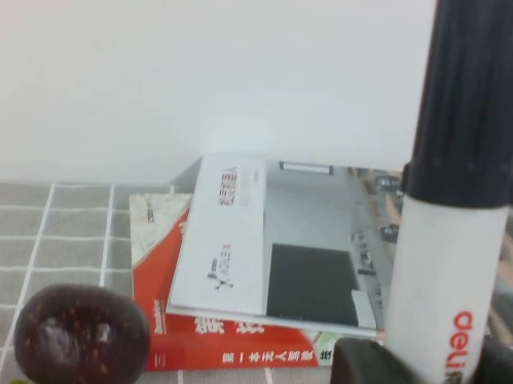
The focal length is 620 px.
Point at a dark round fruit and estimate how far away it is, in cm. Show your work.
Pixel: (81, 344)
Edge pixels: (16, 359), (143, 370)
Apparent span = √((143 - 16)² + (370 - 359)²) = 127 px
Actual span ≈ 6.2 cm
Distance = focal length × actual span / apparent span = 620 × 6.2 / 127 = 30.3 cm
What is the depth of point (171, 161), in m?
0.507
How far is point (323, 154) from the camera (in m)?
0.502
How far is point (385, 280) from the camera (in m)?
0.392
